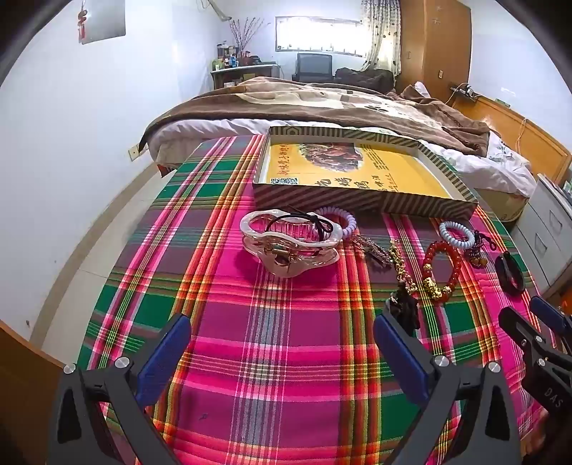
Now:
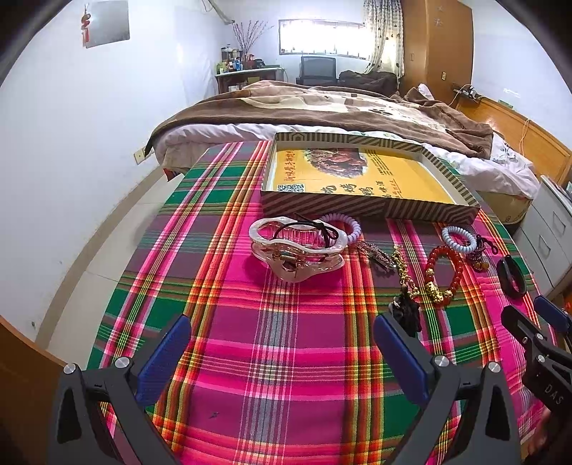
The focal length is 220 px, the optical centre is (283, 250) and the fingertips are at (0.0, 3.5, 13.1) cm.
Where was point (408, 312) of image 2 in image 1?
[406, 309]
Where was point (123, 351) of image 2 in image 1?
[111, 348]
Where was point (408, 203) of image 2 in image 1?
[405, 197]
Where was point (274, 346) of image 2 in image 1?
[266, 344]
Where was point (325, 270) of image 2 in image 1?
[318, 265]
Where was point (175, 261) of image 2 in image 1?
[165, 256]
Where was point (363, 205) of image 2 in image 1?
[359, 199]
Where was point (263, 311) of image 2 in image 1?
[254, 307]
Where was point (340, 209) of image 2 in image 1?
[335, 202]
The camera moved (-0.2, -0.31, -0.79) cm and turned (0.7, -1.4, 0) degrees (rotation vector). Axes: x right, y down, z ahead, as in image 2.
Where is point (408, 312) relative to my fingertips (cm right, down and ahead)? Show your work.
Match in image 1: (406, 309)
Lens distortion: too large to triangulate
Depth by eye ~ 15.3 cm
Right of the camera ~ 10.1 cm
Down from the camera ~ 5.0 cm
Offset = (right, down, depth) - fingertips = (10.1, 5.0, 15.3) - (0.0, 3.5, 13.1) = (10.1, 1.5, 2.2) cm
Between the fingers? no
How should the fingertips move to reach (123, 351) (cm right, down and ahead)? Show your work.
Match in image 1: (111, 348)
Lens distortion: too large to triangulate
Depth by eye ~ 14.7 cm
Right of the camera ~ -14.8 cm
Down from the camera ~ 9.3 cm
Offset = (right, down, depth) - fingertips = (-14.8, 9.3, 14.7) - (0.0, 3.5, 13.1) = (-14.8, 5.8, 1.6) cm
Between the fingers? no
